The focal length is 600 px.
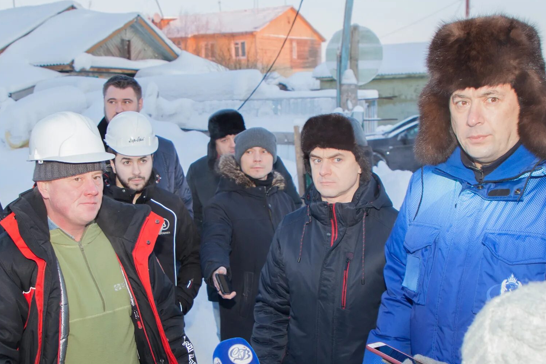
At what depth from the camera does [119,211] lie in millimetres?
2671

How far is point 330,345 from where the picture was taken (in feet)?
9.12

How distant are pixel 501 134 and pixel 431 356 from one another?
888 mm

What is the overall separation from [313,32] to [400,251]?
207 feet

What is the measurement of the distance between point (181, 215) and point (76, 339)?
5.92 feet

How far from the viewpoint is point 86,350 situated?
2407mm

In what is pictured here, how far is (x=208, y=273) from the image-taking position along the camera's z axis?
3.94 m

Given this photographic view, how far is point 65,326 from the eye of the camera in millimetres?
2339

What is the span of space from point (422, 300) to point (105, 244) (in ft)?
4.42

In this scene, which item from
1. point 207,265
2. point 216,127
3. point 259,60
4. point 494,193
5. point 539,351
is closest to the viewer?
point 539,351

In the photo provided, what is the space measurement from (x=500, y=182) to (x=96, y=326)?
1684mm

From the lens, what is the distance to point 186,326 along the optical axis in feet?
20.4

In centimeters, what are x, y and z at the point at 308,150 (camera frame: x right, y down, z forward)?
(18, -16, 323)

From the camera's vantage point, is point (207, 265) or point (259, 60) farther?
point (259, 60)

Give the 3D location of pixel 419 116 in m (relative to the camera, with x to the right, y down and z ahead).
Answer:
(0.68, -0.30, 2.89)

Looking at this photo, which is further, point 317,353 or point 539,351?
point 317,353

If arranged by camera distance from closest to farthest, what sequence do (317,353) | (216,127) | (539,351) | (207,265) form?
(539,351), (317,353), (207,265), (216,127)

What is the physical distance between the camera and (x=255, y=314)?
9.79ft

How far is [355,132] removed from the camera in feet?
10.7

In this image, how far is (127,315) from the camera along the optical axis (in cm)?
255

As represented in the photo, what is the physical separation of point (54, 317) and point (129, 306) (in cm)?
34

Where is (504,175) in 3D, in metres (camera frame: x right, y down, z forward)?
(0.84, -0.02, 2.27)

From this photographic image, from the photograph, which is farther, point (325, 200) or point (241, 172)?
point (241, 172)
